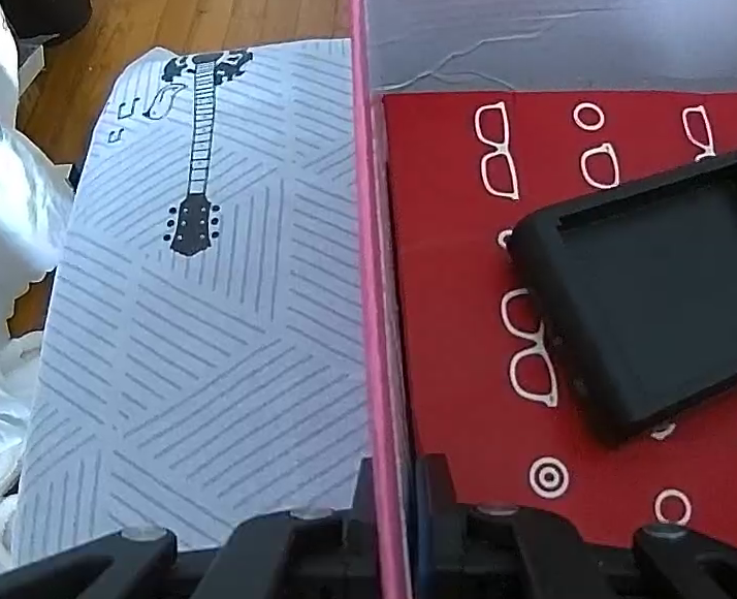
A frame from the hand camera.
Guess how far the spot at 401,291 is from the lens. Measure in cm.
19 centimeters
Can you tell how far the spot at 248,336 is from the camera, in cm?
23 centimeters
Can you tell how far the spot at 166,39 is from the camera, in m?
1.35 meters
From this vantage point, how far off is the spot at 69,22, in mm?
1336 millimeters
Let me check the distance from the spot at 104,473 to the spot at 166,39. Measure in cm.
130 centimeters
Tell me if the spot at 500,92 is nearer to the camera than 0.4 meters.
yep
